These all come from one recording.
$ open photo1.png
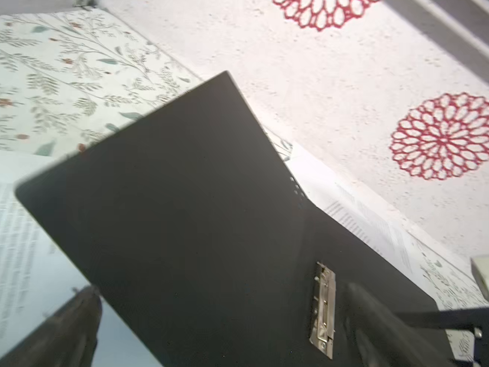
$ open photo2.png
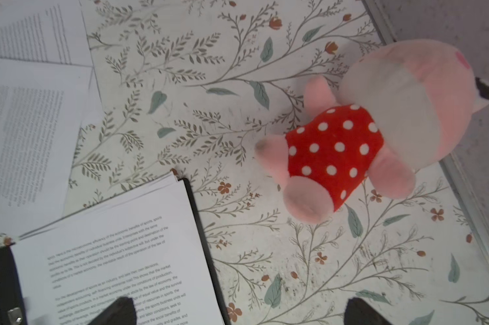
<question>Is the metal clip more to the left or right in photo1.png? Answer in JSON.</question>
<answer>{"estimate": "right"}</answer>
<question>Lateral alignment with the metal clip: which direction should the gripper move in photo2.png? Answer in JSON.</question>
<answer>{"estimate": "left"}</answer>
